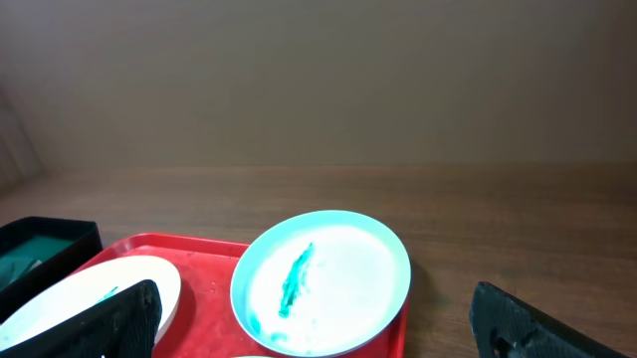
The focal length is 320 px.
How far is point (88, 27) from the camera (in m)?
0.664
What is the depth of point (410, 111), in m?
0.577
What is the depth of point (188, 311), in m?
0.341
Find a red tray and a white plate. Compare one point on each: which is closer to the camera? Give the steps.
Red tray: pixel (206, 334), depth ≈ 31.1 cm
White plate: pixel (330, 252), depth ≈ 37.2 cm
Comparison: 31.1 < 37.2
Answer: red tray
